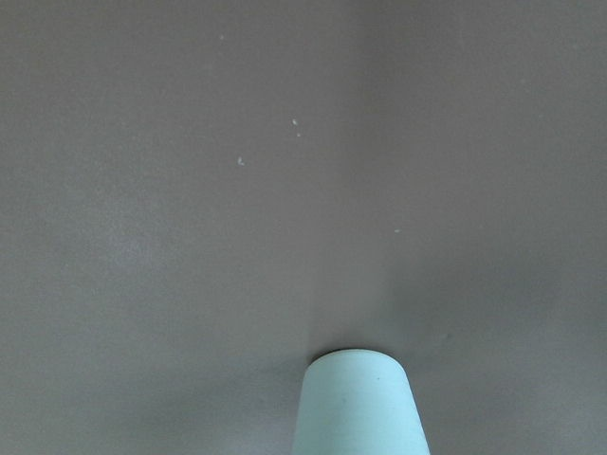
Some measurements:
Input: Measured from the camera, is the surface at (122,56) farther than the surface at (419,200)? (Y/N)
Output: N.
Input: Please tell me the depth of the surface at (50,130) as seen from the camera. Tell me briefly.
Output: It's about 15.1cm away.
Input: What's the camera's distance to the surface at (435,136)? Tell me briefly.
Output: 15.1cm.
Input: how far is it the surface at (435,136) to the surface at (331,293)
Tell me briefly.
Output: Somewhere around 9.0cm.
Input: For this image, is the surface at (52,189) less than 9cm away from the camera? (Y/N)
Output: N.
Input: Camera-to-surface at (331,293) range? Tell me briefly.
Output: It's about 20.8cm away.
